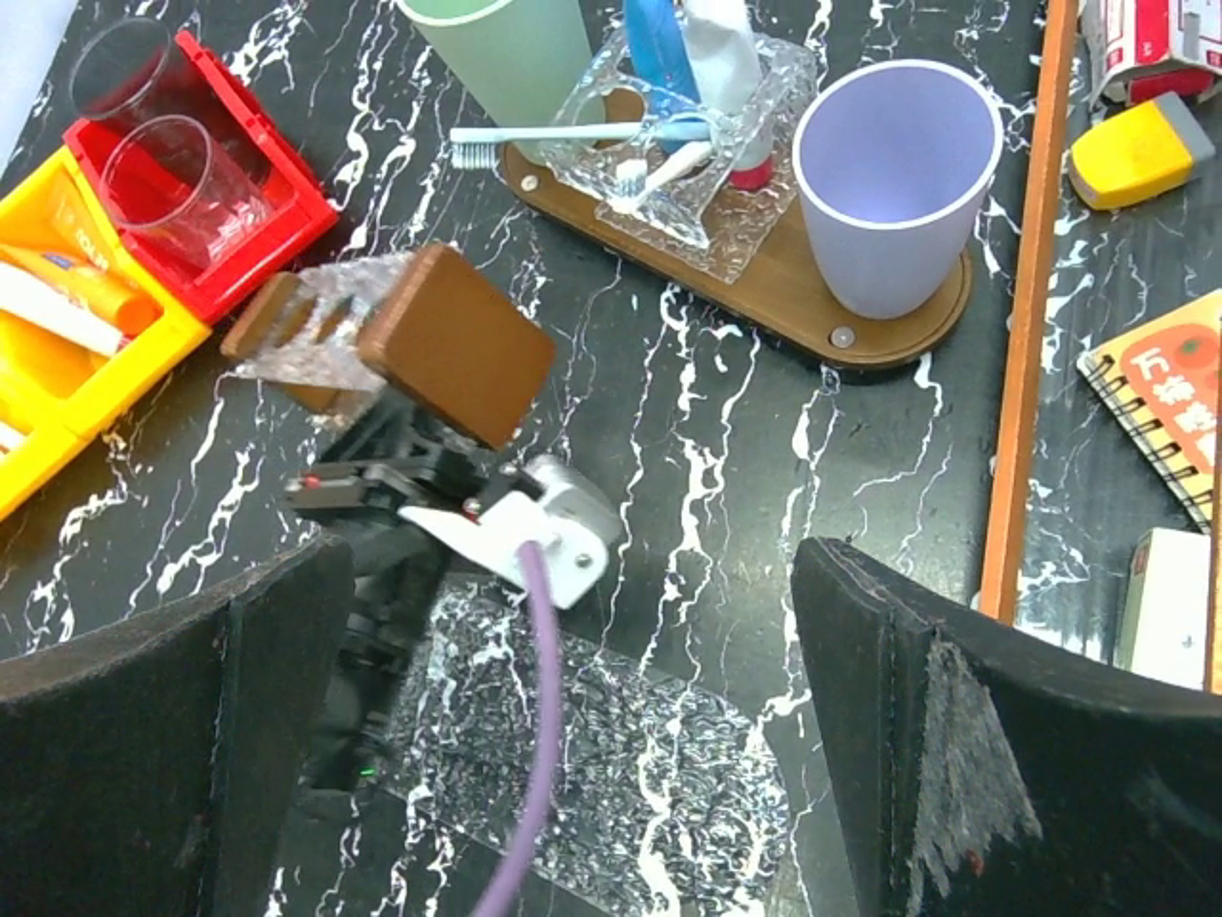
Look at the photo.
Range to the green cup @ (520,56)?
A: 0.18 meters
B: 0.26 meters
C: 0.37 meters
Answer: C: 0.37 meters
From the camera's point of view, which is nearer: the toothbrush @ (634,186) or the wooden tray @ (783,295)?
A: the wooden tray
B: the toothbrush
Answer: B: the toothbrush
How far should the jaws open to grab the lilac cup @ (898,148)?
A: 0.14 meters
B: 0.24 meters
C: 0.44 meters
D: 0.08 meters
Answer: D: 0.08 meters
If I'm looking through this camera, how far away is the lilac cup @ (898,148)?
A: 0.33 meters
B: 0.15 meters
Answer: A: 0.33 meters
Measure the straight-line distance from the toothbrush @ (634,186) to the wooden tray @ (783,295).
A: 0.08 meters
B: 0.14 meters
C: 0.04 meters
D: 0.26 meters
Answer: B: 0.14 meters
